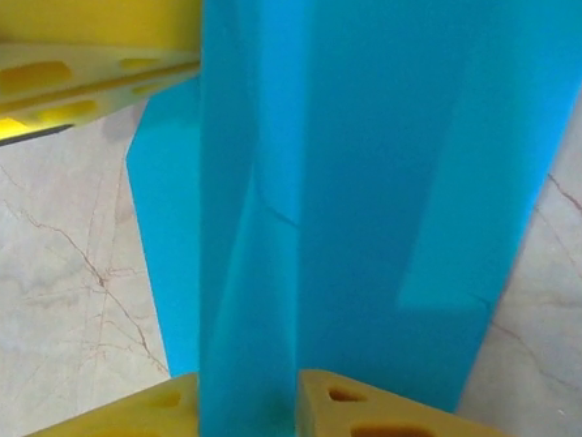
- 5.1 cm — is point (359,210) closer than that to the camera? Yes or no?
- no
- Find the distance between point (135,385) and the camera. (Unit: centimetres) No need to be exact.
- 12 cm
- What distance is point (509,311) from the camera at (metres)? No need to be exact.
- 0.09 m
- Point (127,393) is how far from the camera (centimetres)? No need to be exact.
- 12 cm
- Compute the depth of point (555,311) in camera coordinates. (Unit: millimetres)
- 83 mm
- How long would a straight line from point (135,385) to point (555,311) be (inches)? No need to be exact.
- 4 in
